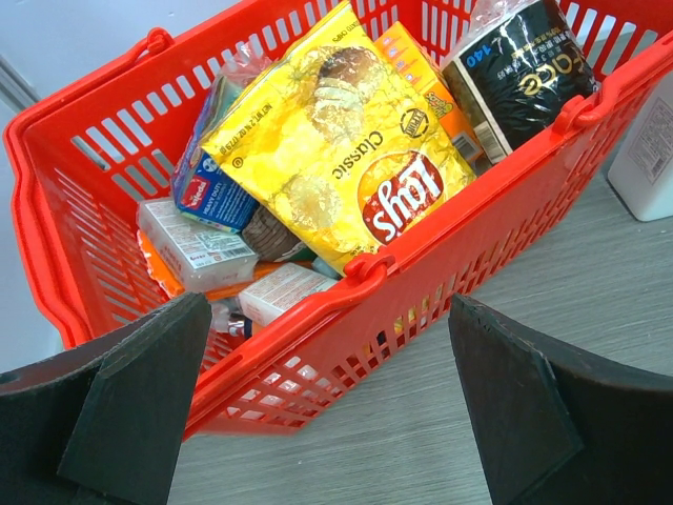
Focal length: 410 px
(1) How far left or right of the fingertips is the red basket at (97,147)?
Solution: 0.214 m to the left
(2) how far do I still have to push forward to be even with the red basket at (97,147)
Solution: roughly 0.234 m
